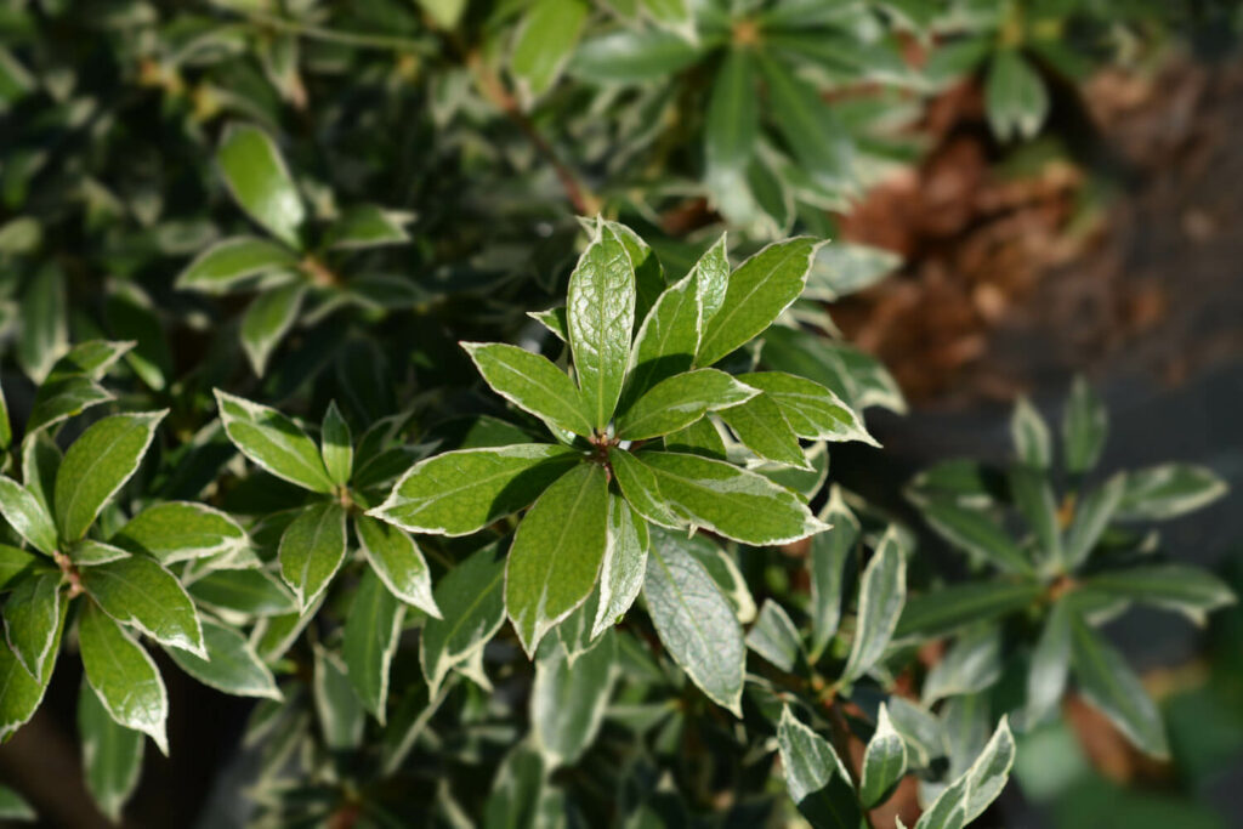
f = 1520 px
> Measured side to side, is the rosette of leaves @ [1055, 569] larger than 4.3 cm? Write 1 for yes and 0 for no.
1
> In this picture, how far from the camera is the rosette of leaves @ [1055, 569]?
Roughly 47.4 cm.
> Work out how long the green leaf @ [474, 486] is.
Looks like 4.8 cm.
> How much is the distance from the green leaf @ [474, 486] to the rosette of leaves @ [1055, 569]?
About 22.2 cm apart.
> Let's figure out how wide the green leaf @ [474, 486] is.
Something like 1.7 cm.
